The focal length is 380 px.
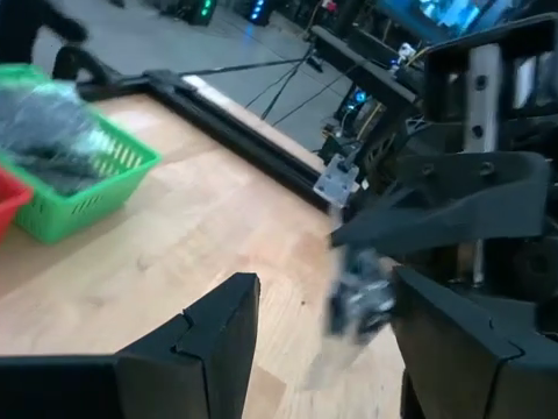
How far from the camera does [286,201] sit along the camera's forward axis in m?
0.501

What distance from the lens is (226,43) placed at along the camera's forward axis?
14.336 ft

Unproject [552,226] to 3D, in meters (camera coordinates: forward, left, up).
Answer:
(0.139, -0.104, -0.006)

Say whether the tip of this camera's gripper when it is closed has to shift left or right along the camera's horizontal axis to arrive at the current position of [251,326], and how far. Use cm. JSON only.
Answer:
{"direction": "left", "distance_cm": 1.9}

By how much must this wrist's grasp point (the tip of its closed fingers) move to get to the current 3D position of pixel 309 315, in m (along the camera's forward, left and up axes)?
(0.246, -0.017, -0.081)

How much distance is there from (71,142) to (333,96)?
4.308m

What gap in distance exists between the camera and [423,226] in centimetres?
12.2

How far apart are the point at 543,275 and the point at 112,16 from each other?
12.725 feet

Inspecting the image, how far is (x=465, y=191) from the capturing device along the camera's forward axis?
0.460ft

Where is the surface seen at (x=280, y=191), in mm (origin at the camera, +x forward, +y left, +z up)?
(516, -3, 25)

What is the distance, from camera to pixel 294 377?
0.294 meters

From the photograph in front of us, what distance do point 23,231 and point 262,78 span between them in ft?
12.772

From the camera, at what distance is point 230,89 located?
3212 millimetres

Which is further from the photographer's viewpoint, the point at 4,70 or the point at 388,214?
the point at 4,70

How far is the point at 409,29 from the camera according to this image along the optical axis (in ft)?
3.467

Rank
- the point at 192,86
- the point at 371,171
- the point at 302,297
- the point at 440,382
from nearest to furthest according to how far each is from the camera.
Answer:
the point at 440,382 → the point at 302,297 → the point at 371,171 → the point at 192,86

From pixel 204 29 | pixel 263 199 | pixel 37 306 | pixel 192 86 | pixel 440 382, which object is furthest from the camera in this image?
pixel 204 29

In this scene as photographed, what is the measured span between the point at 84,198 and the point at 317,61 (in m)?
1.019

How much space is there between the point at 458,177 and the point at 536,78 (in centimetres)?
4.9

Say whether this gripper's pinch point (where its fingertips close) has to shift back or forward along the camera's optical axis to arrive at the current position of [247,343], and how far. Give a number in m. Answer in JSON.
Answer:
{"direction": "back", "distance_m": 0.023}

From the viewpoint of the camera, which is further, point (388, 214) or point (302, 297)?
point (302, 297)

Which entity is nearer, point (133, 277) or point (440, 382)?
point (440, 382)

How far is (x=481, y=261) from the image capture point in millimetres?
150

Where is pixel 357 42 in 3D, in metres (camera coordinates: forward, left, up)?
(1.047, -0.219, 0.466)

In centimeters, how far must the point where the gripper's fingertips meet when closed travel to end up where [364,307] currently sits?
1.5

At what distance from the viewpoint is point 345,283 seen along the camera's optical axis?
0.370ft

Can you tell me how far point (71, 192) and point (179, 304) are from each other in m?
0.113
